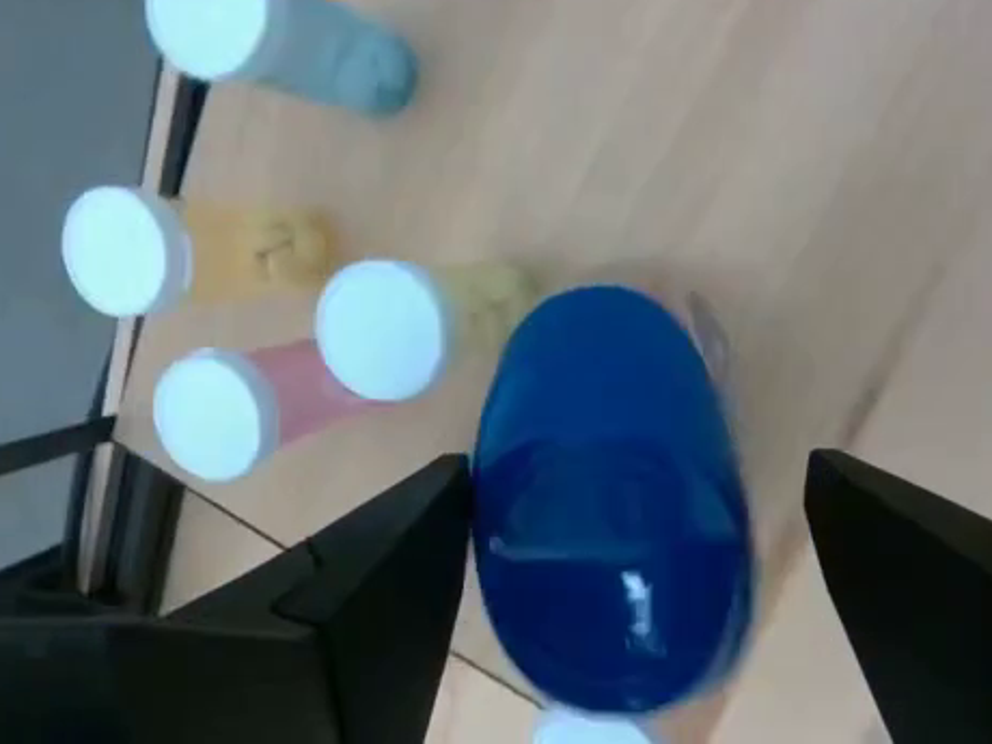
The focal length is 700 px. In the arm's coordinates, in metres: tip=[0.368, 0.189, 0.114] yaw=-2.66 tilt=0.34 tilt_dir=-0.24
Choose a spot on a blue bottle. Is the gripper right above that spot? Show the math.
Blue bottle: at (613, 540)
Going straight down, the gripper lands at: (638, 484)
Error right in the image ≈ 0.000 m
Error up in the image ≈ -0.002 m
Image right, in the arm's axes = (cos(yaw), sin(yaw)) = (cos(-2.66), sin(-2.66)) = (-0.886, -0.463)
Image up, in the arm's axes = (-sin(yaw), cos(yaw)) = (0.463, -0.886)
Move = error right * image right + error up * image up = 0.000 * (-0.886, -0.463) + (-0.002) * (0.463, -0.886) = (-0.001, 0.002) m
Target = tip + move = (0.368, 0.189) + (-0.001, 0.002) = (0.367, 0.191) m
Distance to move = sqrt((-0.001)^2 + 0.002^2) = 0.002 m
Lined up (within 0.02 m)? 0.002 < 0.02, so yes
